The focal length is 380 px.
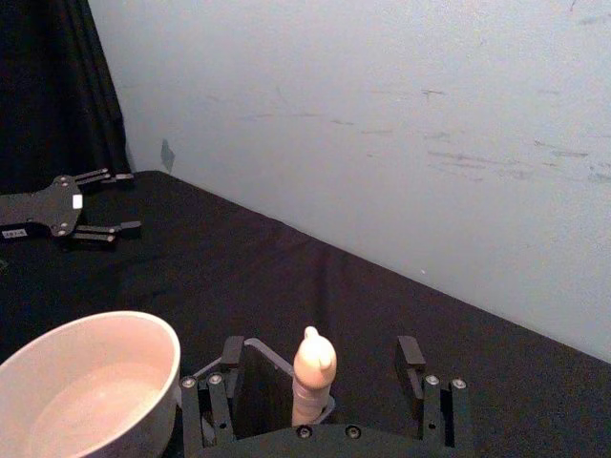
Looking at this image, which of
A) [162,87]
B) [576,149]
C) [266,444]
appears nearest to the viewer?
[266,444]

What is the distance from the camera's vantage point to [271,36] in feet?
1.61

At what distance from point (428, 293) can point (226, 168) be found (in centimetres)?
41.9

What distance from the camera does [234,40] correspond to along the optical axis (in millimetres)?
543

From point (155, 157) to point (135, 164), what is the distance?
139 mm

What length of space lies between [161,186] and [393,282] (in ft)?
1.78

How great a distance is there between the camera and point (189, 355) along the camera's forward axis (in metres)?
0.36

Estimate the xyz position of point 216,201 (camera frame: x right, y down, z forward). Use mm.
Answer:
(-161, -51, 696)

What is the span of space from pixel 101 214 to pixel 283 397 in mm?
612

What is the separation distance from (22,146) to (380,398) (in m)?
0.93

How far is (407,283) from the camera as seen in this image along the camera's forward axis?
0.45 meters

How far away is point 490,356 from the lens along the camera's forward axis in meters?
0.35

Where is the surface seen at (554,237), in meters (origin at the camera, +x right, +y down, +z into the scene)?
(0.227, 0.007, 0.338)

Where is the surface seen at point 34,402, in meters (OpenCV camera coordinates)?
(-0.201, 0.130, 0.279)

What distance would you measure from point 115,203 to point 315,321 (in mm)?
507

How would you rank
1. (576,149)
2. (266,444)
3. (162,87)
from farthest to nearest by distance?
(162,87) > (576,149) > (266,444)

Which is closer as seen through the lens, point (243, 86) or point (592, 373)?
point (592, 373)

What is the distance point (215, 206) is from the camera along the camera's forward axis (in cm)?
67.8

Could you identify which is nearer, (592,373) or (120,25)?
(592,373)

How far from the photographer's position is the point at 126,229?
1.205 feet

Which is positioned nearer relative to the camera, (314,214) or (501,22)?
(501,22)

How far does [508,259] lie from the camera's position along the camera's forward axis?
1.230 ft

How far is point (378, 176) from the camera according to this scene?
0.45 m
